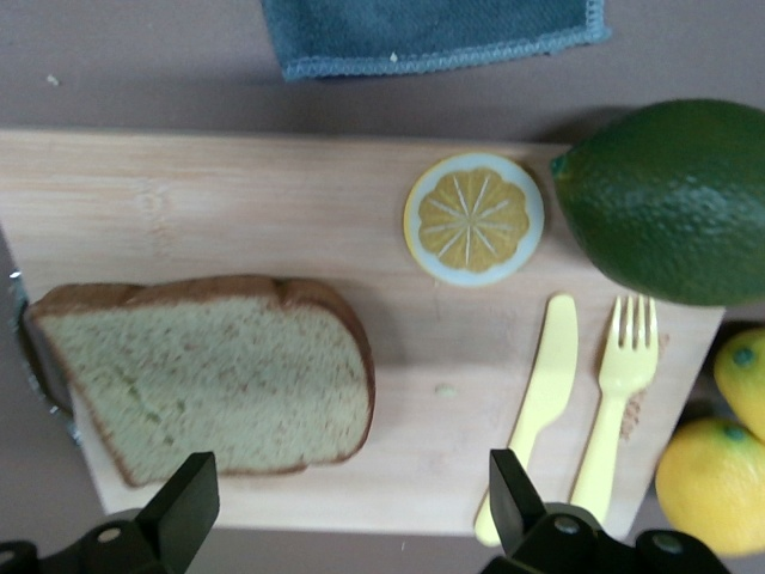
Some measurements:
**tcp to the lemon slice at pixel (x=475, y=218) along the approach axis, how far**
Looking down the gripper's axis, the fingertips are behind the lemon slice at pixel (x=475, y=218) by 3.9 cm.

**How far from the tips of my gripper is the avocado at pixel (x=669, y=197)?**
The straight-line distance between the gripper tips and the avocado at pixel (x=669, y=197) is 13.1 cm.

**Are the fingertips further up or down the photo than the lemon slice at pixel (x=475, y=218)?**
In the photo, the fingertips appear further down.

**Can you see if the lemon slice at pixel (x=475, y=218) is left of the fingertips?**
no

